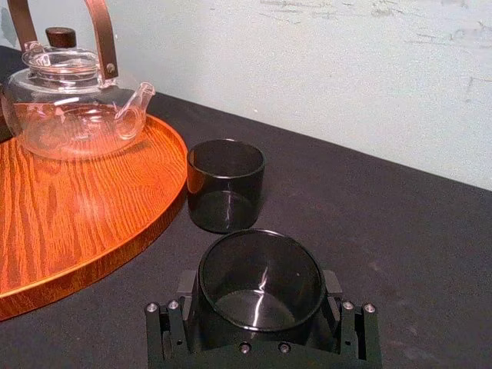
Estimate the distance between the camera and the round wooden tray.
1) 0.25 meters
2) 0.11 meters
1)

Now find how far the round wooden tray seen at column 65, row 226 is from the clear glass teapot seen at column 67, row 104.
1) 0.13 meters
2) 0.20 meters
1)

